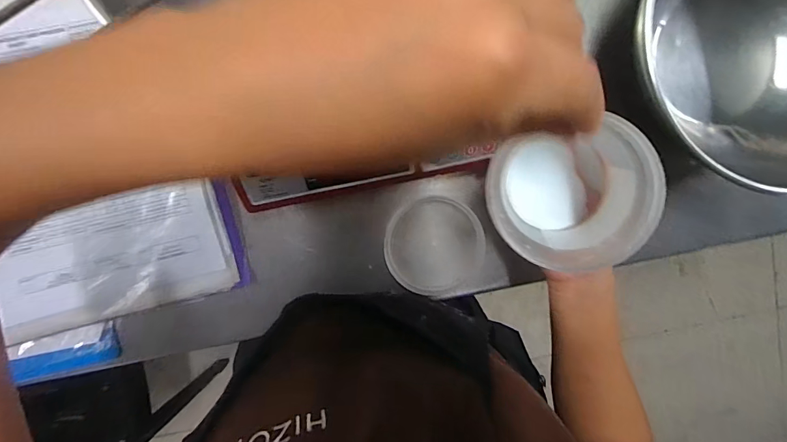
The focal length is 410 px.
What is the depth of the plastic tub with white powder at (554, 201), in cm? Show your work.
Endpoints: (484, 190), (667, 190)
Physical size ≈ 13.1 cm
Apparent size = 667 − 484 = 183 px
Depth = focal length × physical size / apparent size = 410 × 13.1 / 183 = 29.3 cm
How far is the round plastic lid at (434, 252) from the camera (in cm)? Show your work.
Endpoints: (383, 246), (486, 246)
Physical size ≈ 11.2 cm
Apparent size = 486 − 383 = 103 px
Depth = focal length × physical size / apparent size = 410 × 11.2 / 103 = 44.6 cm
